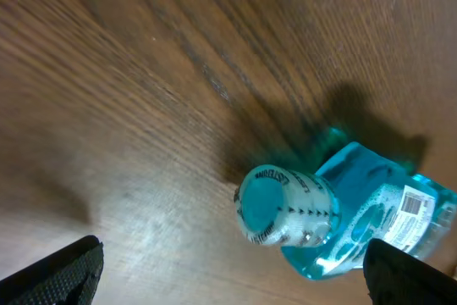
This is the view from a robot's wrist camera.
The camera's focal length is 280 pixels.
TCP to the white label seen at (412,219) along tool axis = 49 millimetres.
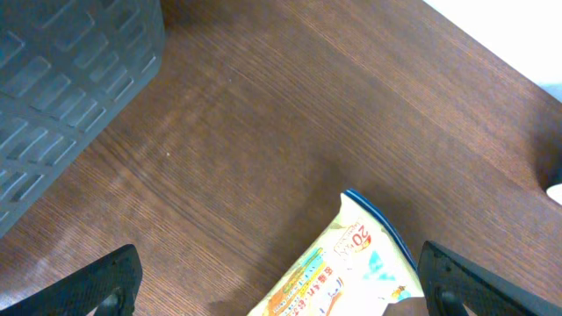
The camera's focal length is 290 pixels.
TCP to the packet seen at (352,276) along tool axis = 121 millimetres.
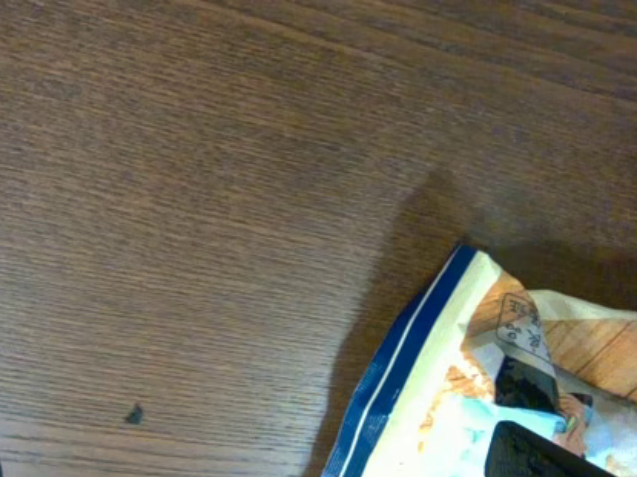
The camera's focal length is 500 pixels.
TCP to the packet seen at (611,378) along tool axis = 56 millimetres.
